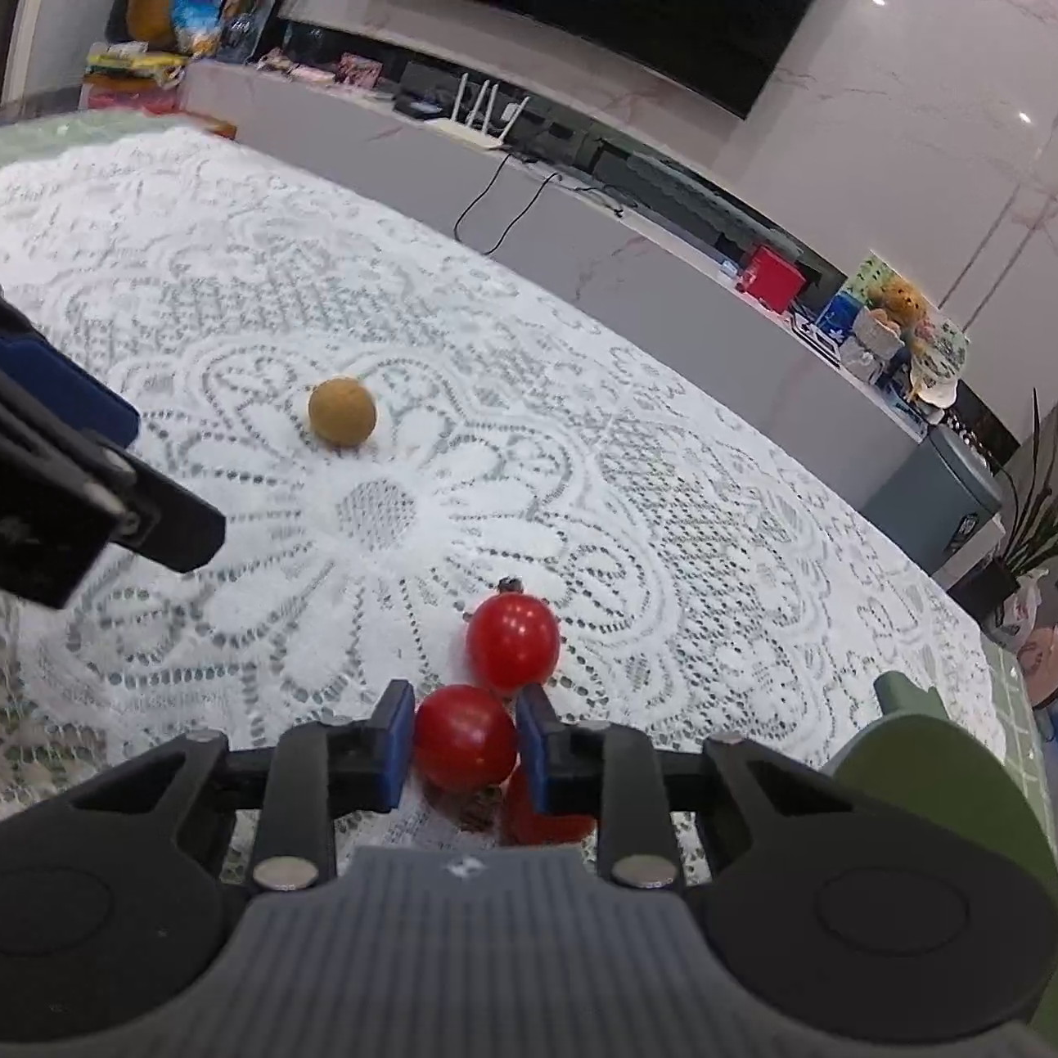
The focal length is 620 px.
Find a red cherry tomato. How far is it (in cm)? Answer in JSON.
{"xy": [465, 733], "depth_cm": 14.2}
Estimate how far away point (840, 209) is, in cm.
118.1
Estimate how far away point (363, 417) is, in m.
0.232
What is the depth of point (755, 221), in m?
1.346
